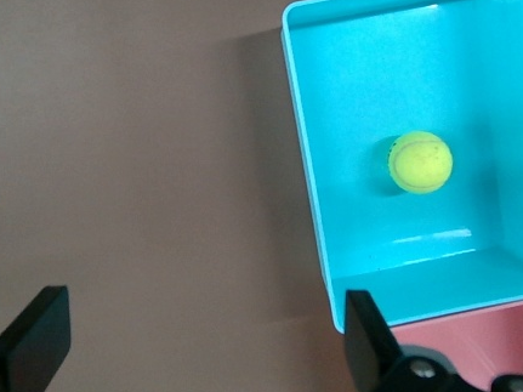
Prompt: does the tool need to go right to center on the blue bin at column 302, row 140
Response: Yes.

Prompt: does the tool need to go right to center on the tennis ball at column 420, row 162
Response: Yes.

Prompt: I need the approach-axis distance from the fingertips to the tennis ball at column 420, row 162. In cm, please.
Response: 31.0 centimetres along the approach axis.

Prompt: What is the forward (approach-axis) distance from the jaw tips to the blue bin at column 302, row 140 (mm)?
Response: Close to 289 millimetres.

